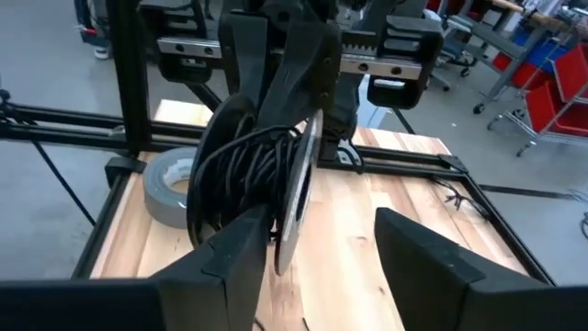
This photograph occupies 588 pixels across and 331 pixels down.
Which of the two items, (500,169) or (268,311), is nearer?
(268,311)

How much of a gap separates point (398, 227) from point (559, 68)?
337.4 cm

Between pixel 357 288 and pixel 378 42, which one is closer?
pixel 378 42

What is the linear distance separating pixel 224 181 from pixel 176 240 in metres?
0.36

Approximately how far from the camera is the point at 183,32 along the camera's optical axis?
19.5 cm

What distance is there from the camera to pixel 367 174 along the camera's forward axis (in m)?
0.66

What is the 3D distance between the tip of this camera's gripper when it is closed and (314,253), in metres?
0.39

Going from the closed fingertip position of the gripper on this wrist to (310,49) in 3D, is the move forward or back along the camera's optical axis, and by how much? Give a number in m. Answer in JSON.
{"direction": "forward", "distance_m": 0.047}

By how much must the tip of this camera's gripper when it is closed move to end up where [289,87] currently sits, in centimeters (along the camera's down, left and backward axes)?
(-5.8, 1.3, -4.1)

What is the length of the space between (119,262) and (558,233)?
256.8cm

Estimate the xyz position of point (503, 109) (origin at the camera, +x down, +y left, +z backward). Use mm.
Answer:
(-610, -2229, -3148)

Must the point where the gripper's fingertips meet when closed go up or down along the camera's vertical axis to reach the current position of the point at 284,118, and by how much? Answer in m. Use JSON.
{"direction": "up", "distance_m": 0.043}

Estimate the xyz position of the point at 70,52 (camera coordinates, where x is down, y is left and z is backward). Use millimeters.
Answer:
(-813, 1604, -2097)

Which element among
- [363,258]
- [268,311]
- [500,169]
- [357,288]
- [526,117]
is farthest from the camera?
[526,117]

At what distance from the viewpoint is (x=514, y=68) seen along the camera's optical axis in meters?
2.89

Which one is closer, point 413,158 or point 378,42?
point 378,42

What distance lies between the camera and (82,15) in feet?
6.51

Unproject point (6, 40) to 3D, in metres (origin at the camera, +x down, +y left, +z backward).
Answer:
(-0.862, 1.973, -2.022)

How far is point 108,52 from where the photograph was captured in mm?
2181

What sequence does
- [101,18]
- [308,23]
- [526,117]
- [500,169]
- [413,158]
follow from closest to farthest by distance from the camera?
[308,23], [413,158], [101,18], [500,169], [526,117]

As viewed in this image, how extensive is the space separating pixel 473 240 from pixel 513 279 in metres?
0.62

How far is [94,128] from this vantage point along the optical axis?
555mm

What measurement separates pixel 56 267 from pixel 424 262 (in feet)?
4.52

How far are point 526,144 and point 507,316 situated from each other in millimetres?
3324

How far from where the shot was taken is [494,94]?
3.10m

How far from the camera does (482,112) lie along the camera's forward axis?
3.21m

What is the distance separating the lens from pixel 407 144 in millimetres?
789
